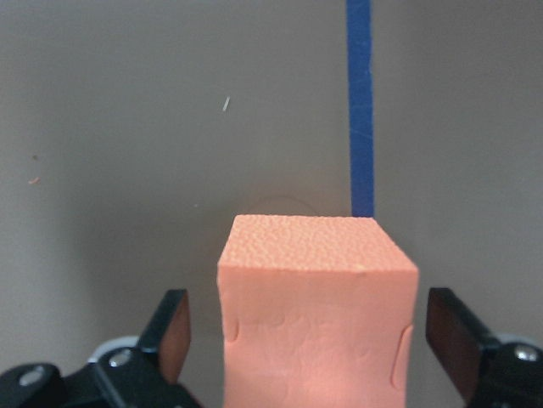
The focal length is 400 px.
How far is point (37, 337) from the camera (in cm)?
18.4
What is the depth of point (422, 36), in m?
0.16
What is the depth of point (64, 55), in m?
0.16
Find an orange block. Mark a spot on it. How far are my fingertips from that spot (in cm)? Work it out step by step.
Where the fingertips would meet: pixel (306, 299), depth ~ 15.9 cm
Orange block: pixel (317, 291), depth ~ 11.4 cm
Ahead = object depth - fingertip depth = 11.4 - 15.9 = -4.5 cm
Right of the fingertips ~ 0.0 cm
Down from the fingertips ~ -1.3 cm
Straight-line distance = sqrt(ahead**2 + right**2 + down**2) = sqrt((-4.5)**2 + 0.0**2 + (-1.3)**2) = 4.7 cm
